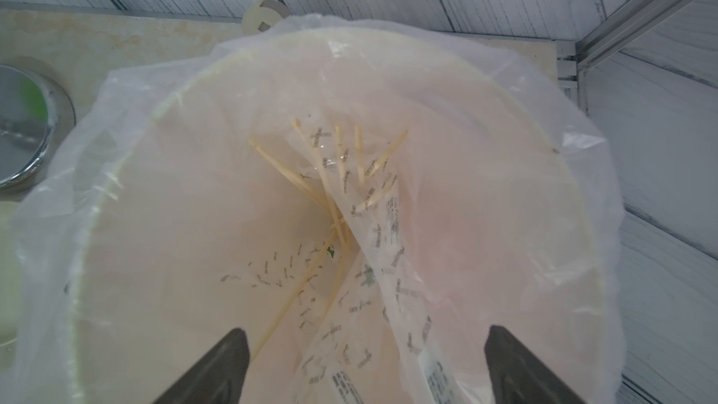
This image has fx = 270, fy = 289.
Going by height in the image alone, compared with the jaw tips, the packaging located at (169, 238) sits higher.
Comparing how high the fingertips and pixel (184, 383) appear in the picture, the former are higher.
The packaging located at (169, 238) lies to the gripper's left.
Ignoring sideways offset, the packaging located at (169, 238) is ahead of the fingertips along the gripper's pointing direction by 0.04 meters.
